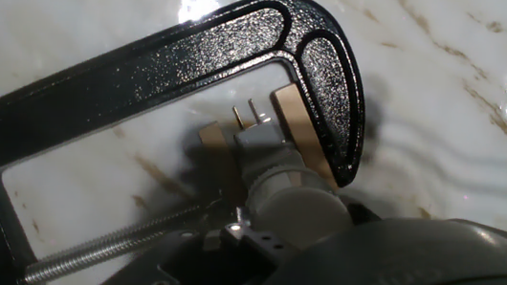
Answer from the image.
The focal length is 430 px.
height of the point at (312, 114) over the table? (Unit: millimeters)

17 millimeters

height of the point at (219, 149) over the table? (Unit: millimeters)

20 millimeters

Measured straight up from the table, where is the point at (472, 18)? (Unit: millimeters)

0 millimeters

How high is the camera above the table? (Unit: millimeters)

305 millimeters

